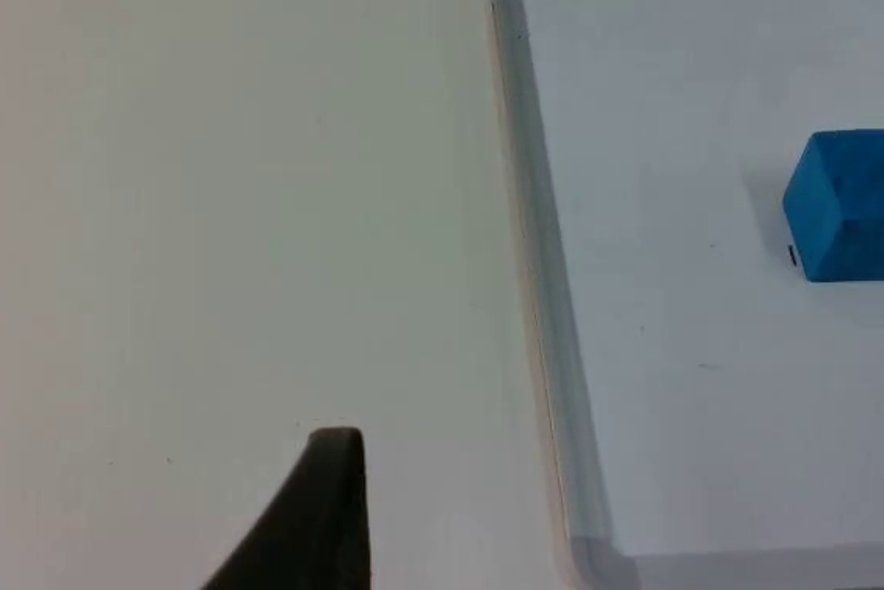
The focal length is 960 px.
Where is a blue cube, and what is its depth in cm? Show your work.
Position in the image: (833, 201)
Edge pixels: (833, 132), (833, 281)
Size in pixels = 281 - 132 = 149 px
Real size ≈ 6.8 cm
Distance = focal length · real size / size in pixels = 960 · 6.8 / 149 = 43.8 cm
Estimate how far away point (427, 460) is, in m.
0.403
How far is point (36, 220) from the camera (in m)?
0.484
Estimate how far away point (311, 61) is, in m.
0.553
